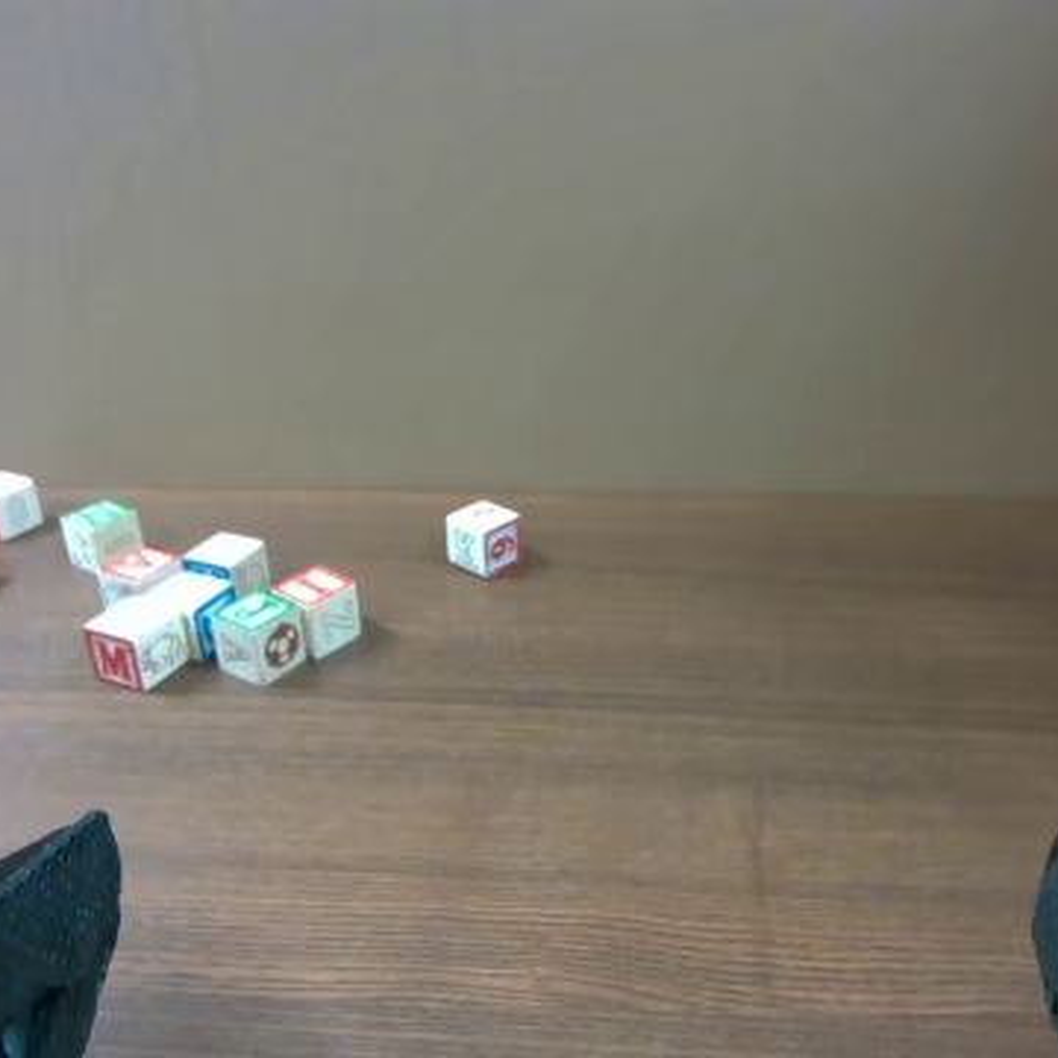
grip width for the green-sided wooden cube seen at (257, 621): 0.039m.
